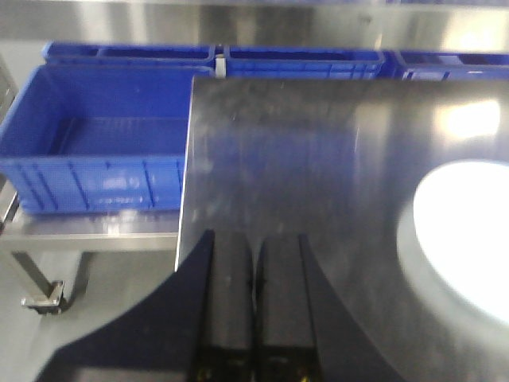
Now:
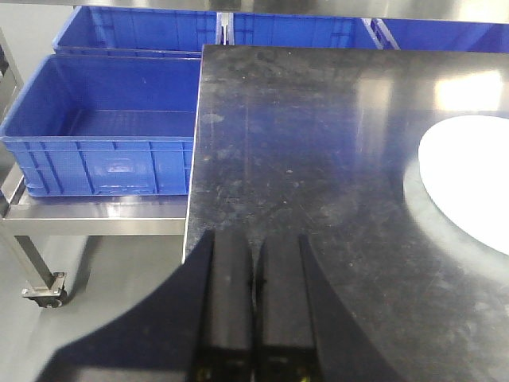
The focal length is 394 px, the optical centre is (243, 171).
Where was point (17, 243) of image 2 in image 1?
[13, 258]
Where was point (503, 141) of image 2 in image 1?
[499, 187]
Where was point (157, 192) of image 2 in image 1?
[152, 207]
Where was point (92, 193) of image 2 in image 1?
[87, 209]
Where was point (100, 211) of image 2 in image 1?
[96, 227]
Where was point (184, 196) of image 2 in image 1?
[177, 211]
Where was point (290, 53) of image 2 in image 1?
[283, 84]
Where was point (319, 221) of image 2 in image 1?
hidden
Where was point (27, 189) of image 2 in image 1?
[21, 206]
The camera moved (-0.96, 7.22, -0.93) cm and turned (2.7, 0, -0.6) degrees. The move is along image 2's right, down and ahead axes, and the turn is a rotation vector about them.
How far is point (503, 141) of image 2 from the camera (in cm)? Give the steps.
Same point in image 1: (499, 187)
Lens distortion: small
With the camera's turn undone = (499, 187) rotated by (-2.7, 0, 0.6) degrees = (500, 208)
Parallax in y = 208 − 141 = 67 px
Pixels from centre = 208 − 171 = 37 px
Depth = (focal length × move down − pixels from centre × move ahead) ÷ parallax = (394 × 7.22 − 37 × (-0.93)) ÷ 67 = (2844.68 − (-34.41)) ÷ 67 = 2879.09 ÷ 67 = 43.0 cm
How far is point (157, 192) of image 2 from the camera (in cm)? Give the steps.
Same point in image 1: (152, 207)
Lens distortion: small
With the camera's turn undone = (152, 207) rotated by (-2.7, 0, 0.6) degrees = (151, 225)
Parallax in y = 225 − 192 = 33 px
Pixels from centre = 225 − 171 = 54 px
Depth = (focal length × move down − pixels from centre × move ahead) ÷ parallax = (394 × 7.22 − 54 × (-0.93)) ÷ 33 = (2844.68 − (-50.22)) ÷ 33 = 2894.9 ÷ 33 = 87.7 cm
